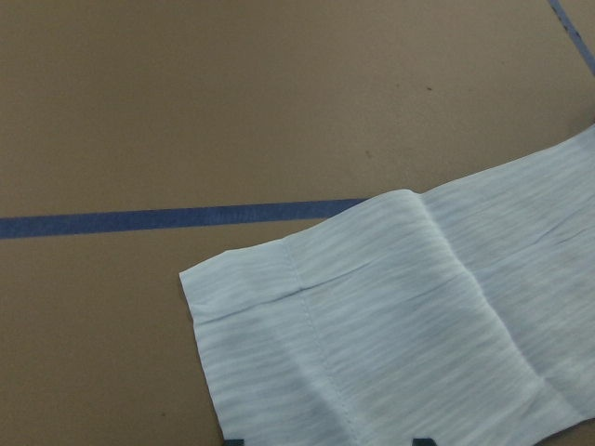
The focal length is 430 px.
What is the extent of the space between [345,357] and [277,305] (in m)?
0.04

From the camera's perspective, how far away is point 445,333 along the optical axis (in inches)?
7.67

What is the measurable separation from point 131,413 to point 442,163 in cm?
19.4

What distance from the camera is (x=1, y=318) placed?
0.542 ft

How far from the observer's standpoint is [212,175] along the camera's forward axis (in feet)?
0.69

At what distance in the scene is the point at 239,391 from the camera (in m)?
0.17

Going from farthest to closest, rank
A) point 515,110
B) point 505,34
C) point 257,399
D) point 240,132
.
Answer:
point 505,34 > point 515,110 > point 240,132 > point 257,399

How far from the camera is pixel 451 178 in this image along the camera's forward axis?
0.24 metres

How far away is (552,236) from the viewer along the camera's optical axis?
0.763 ft

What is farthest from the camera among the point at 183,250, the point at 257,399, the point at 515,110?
the point at 515,110

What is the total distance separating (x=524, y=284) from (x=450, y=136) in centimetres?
9.3

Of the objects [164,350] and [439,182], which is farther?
[439,182]

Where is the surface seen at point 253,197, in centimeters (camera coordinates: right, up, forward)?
(-2.2, 1.4, 21.0)

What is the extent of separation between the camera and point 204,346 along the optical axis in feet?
0.57

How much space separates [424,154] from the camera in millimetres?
243

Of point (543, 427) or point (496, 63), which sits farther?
point (496, 63)

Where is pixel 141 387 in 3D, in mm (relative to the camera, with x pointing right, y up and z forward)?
(-59, -62, 164)

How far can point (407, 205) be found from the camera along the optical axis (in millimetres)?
222

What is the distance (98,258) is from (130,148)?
0.191 feet

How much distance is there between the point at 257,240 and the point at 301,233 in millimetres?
21

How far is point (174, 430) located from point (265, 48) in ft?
0.68

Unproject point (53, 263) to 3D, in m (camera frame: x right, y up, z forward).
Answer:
(-0.101, -0.016, 0.178)
